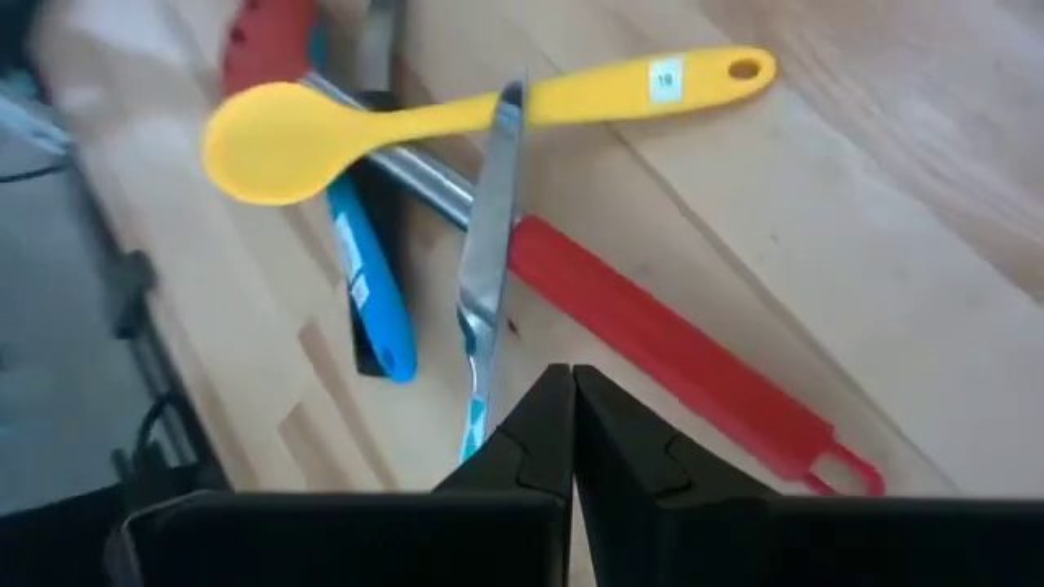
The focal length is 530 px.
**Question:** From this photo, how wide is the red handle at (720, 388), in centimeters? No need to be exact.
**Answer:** roughly 2 cm

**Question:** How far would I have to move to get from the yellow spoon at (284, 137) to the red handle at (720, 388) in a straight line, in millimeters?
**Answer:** Looks like 172 mm.

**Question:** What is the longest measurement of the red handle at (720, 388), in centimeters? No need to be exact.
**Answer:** I'd put the red handle at (720, 388) at 11 cm.

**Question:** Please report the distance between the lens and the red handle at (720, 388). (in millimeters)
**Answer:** Maybe 157 mm.

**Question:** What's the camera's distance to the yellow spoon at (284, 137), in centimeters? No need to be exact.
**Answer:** Somewhere near 19 cm.

